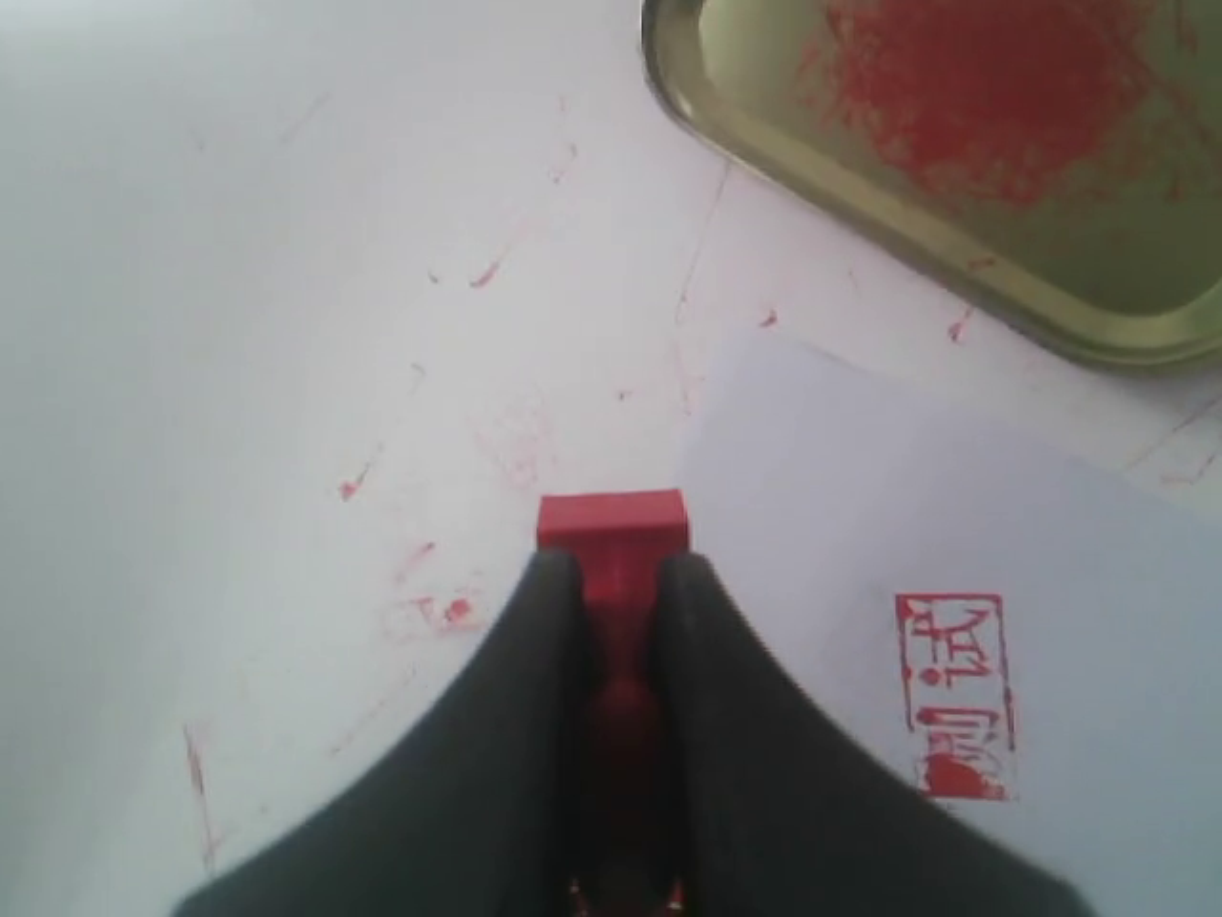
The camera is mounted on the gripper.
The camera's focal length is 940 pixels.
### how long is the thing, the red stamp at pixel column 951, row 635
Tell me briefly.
Around 1.5 inches, longest side.

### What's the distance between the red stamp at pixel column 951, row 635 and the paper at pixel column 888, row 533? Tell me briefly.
About 0.9 inches.

